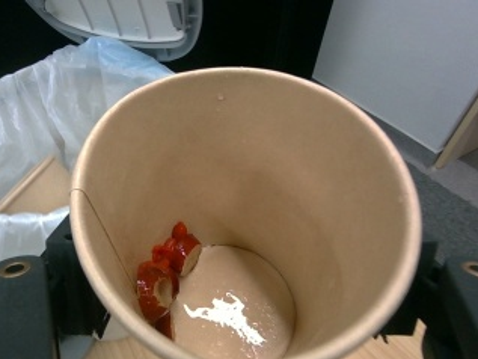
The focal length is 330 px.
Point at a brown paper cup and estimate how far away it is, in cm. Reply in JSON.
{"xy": [231, 150], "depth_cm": 12.0}
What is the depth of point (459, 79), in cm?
118.3
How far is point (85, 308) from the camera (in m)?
0.077
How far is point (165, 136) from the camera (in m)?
0.103
